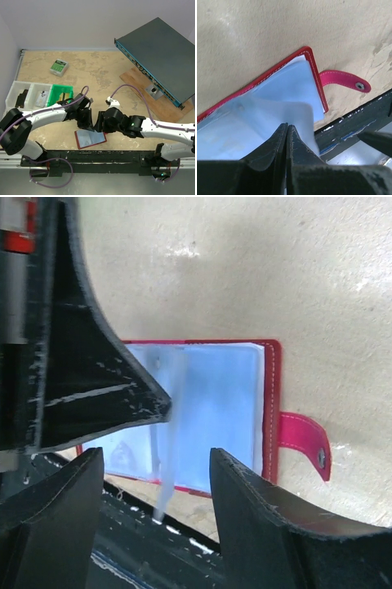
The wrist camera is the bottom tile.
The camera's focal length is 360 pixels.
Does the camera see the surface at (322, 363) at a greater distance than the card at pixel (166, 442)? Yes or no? no
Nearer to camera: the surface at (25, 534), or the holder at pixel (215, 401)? surface at (25, 534)
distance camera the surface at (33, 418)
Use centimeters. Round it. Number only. 13
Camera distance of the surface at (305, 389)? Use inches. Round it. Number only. 8
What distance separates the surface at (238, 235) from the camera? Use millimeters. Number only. 203
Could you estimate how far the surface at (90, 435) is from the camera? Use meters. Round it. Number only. 0.16
